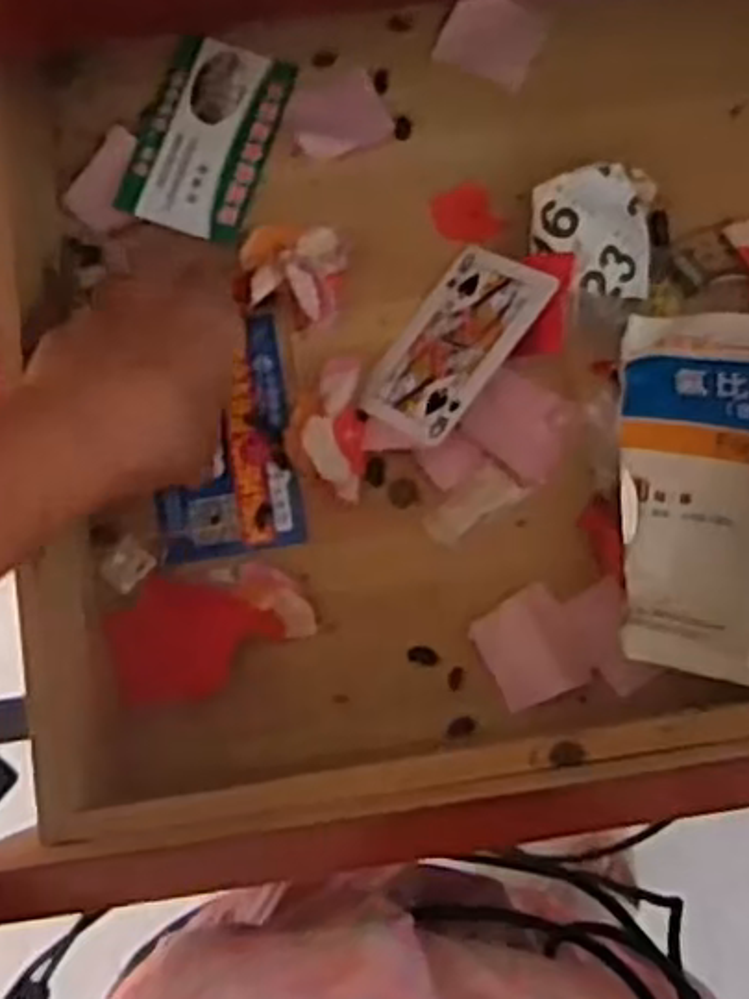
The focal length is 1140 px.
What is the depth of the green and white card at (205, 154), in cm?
49.6
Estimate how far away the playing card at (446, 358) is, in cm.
46.9
